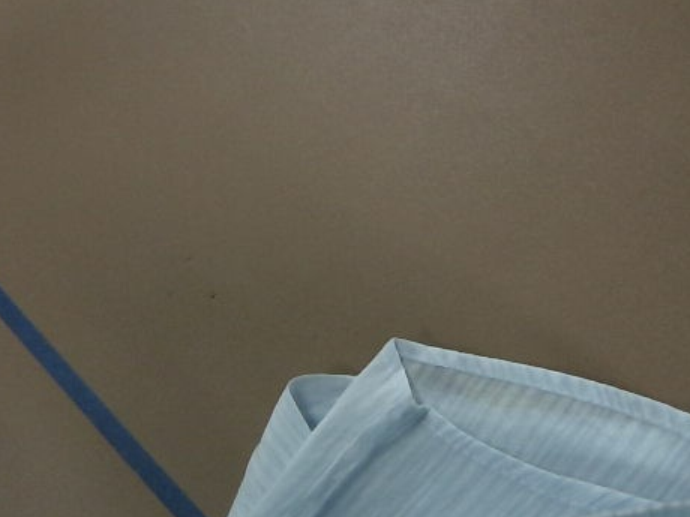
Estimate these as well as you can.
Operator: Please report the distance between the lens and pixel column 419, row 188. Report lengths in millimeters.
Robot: ~275 millimeters
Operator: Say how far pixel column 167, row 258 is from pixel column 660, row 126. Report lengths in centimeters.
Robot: ~20.9 centimeters
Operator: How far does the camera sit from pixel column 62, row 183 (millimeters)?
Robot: ~339 millimeters
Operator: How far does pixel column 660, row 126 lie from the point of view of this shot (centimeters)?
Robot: ~24.4 centimeters
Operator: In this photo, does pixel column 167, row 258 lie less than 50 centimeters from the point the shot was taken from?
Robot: Yes
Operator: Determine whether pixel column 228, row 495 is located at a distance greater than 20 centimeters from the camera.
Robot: Yes
